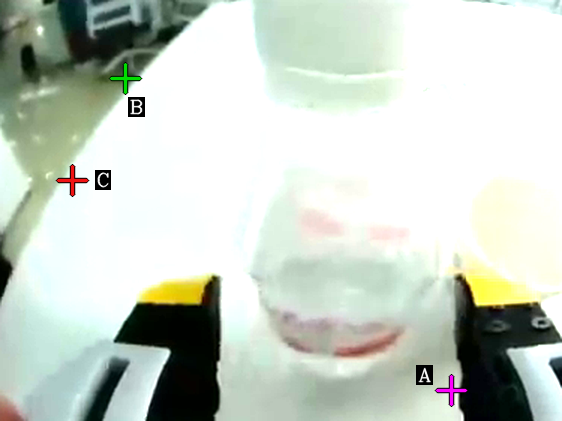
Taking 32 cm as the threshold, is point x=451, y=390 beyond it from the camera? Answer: no
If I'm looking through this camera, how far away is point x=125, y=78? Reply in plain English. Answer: Somewhere near 234.8 cm.
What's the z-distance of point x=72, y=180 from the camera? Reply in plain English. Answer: It's 29.3 cm away.
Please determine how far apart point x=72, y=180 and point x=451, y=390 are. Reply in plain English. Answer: It's about 37.3 cm.
